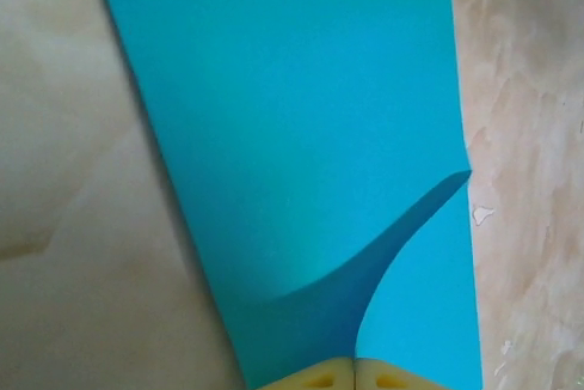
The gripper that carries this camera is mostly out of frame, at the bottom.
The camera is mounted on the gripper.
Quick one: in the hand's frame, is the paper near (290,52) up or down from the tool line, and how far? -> Up: 5.9cm.
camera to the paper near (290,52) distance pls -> 9.4cm.
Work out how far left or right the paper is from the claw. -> Left: 1.3cm.
